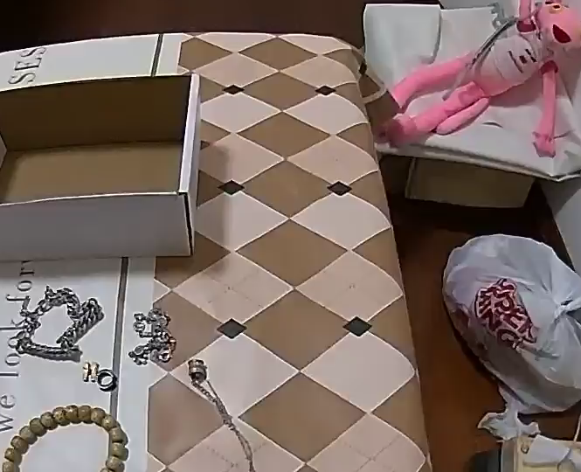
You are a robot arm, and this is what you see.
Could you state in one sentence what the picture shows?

The picture shows jewellery and an open box on a diamond-patterned surface, with a plush toy and a plastic bag beside it.

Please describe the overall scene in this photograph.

A surface with a brown and pink diamond pattern holds an open white box, along with chains, rings and a beaded bracelet. To the right, a pink plush toy lies on white material, and a tied white plastic bag with red printing rests below it.

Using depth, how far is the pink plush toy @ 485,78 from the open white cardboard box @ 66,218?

A string stretched from the pink plush toy @ 485,78 to the open white cardboard box @ 66,218 would measure 774 millimetres.

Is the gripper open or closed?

No gripper is visible.

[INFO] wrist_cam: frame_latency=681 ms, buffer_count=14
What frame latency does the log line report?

The reported frame latency is 681 ms.

